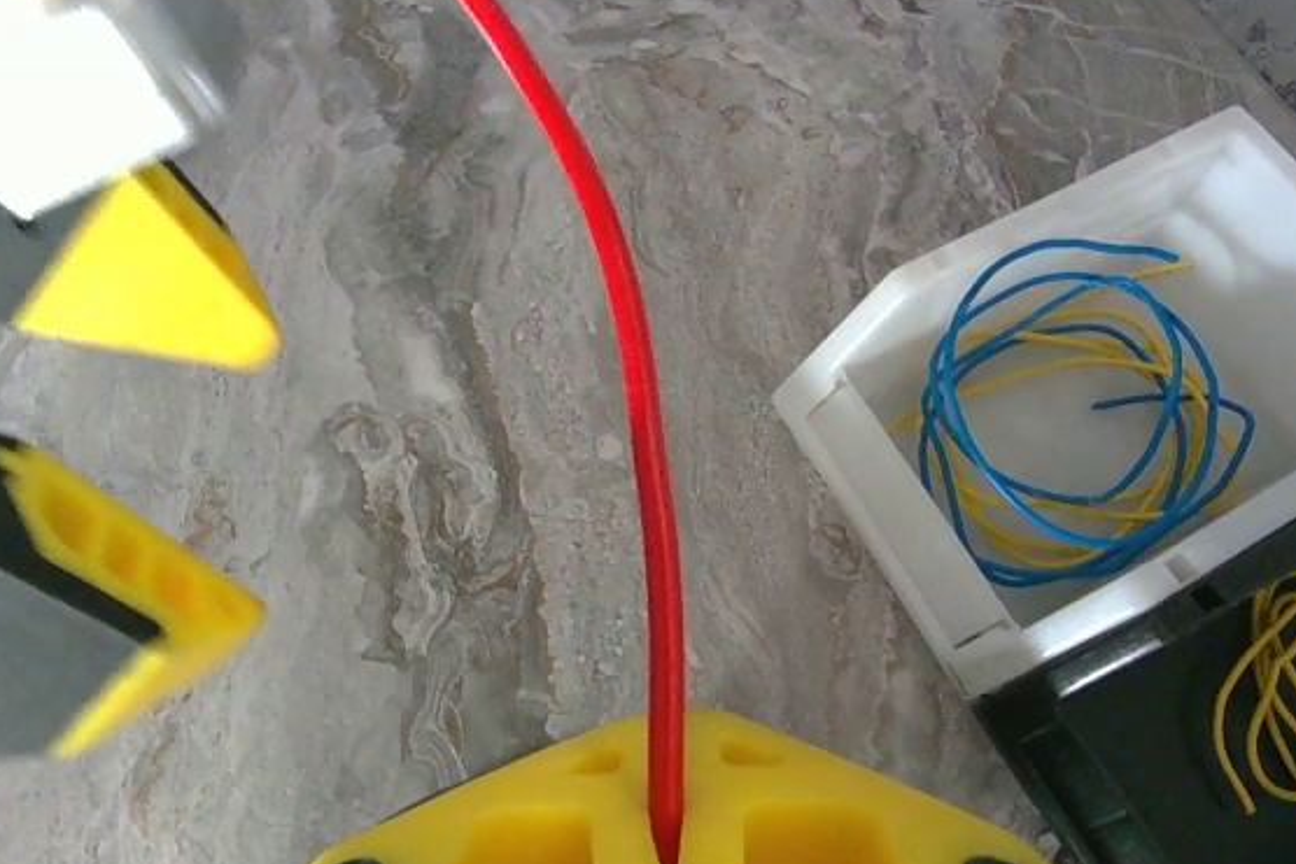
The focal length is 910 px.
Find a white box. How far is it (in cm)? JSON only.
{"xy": [1294, 299], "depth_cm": 31.0}
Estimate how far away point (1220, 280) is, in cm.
33.6
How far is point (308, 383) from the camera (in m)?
0.367
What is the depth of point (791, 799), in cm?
7.2
